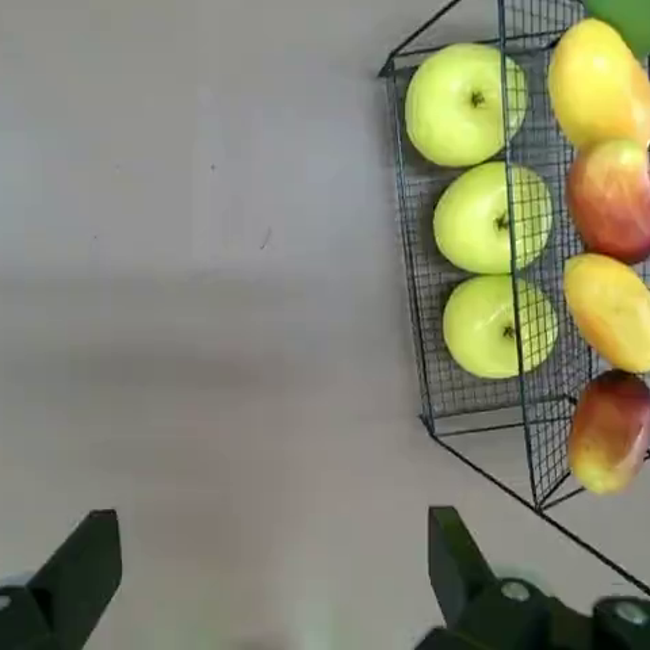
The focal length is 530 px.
Input: The green apple at x=482, y=335: lateral and vertical shift needed to align the TCP?
A) right 18.0 cm, up 0.5 cm
B) left 18.0 cm, up 0.5 cm
Output: A) right 18.0 cm, up 0.5 cm
Input: How much more must the gripper move forward for its fingers to be level with the green apple at x=482, y=335?
A) 36.5 cm
B) 13.9 cm
C) 8.6 cm
D) 22.5 cm
Output: A) 36.5 cm
